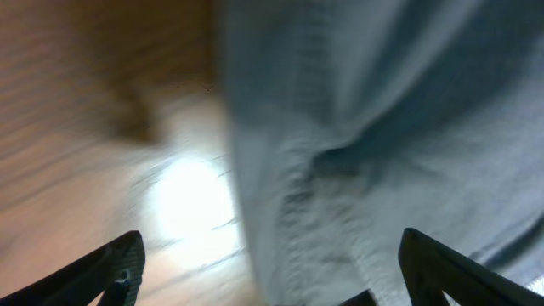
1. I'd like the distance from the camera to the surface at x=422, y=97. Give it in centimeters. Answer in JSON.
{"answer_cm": 15.2}
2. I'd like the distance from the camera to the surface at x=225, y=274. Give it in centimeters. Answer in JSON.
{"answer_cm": 16.1}
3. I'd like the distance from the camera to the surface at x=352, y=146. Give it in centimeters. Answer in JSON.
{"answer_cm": 15.3}
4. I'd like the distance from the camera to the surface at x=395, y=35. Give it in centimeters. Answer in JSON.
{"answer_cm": 13.3}
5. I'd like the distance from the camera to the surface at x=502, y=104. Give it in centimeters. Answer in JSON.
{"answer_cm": 16.2}
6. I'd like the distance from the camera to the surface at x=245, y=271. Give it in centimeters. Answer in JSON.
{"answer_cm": 16.3}
